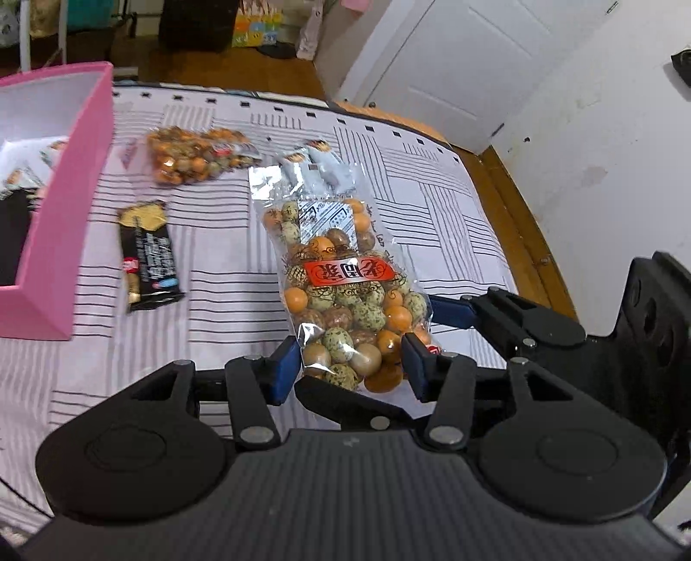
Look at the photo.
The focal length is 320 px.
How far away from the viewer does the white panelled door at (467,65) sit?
118.6 cm

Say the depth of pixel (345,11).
115.7 cm

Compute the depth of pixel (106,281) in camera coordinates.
23.9 cm

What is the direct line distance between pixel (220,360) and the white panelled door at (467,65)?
151.0 cm

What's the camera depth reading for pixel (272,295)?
30.6 cm

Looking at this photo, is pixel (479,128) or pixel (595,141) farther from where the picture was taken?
Pixel (479,128)

